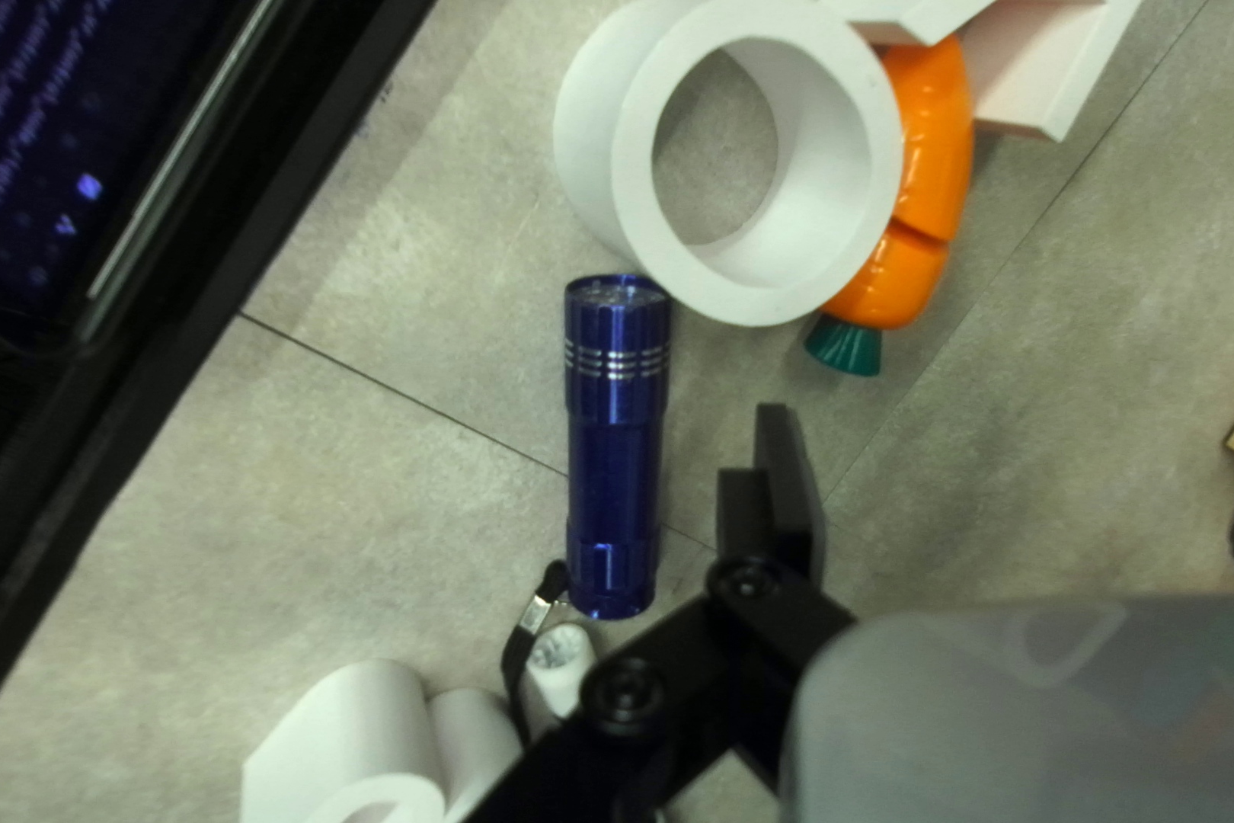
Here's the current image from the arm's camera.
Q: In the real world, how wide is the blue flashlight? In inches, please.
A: 0.9 inches
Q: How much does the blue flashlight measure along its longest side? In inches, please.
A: 3.5 inches
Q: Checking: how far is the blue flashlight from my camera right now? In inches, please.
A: 7.7 inches
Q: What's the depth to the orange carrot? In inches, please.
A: 7.3 inches
